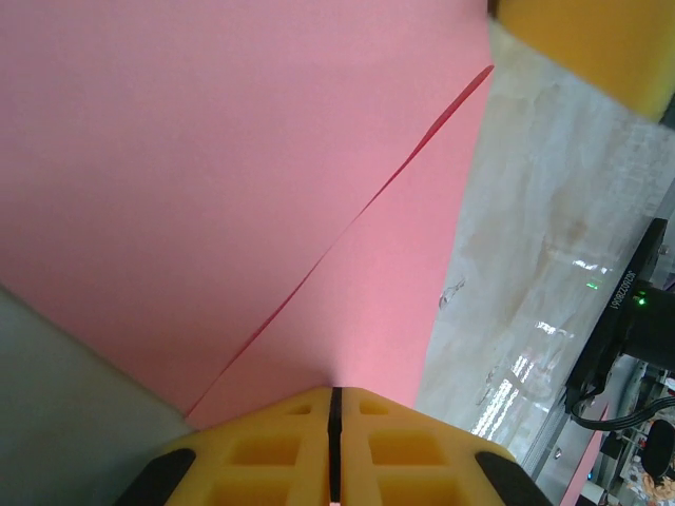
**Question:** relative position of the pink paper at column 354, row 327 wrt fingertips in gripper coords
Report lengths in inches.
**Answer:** 0.2 in to the right / 0.7 in up / 0.3 in forward

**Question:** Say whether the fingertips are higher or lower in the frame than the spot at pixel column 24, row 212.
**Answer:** lower

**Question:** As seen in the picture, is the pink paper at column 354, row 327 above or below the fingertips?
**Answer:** above

